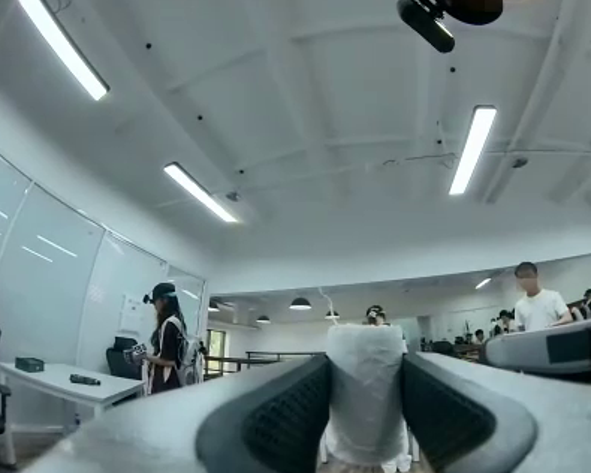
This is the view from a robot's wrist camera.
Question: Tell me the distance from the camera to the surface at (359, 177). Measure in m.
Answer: 3.42 m from the camera.

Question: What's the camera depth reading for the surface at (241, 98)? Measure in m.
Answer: It's 2.48 m away.

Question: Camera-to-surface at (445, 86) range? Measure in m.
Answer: Roughly 1.85 m from the viewpoint.

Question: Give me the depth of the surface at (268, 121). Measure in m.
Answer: The surface at (268, 121) sits about 2.76 m away.

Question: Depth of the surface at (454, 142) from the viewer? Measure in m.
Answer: 2.47 m or so.

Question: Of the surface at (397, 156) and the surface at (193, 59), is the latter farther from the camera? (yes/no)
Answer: no

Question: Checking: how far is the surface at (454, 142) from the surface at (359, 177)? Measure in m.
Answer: That's roughly 1.52 m.

